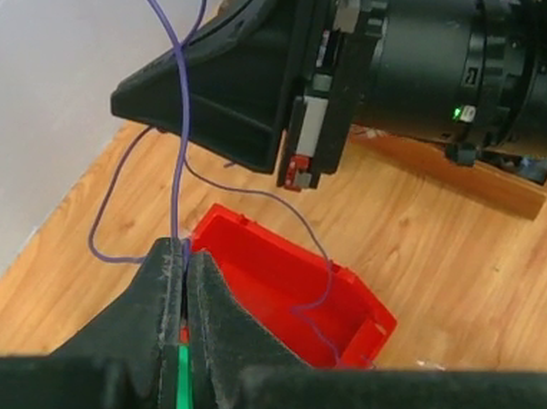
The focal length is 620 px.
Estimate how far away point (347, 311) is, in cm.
52.7
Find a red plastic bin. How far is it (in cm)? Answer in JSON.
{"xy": [272, 269], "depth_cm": 55.7}
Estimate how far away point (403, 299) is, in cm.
55.2
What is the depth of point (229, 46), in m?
0.24
